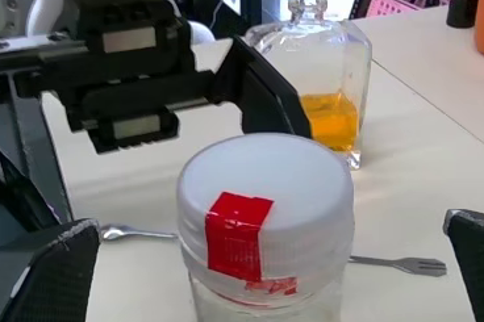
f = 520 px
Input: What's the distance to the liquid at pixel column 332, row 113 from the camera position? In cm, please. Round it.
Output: Roughly 41 cm.
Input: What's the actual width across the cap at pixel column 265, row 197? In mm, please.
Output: 31 mm
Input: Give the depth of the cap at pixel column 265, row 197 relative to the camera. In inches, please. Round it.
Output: Maybe 4 in.
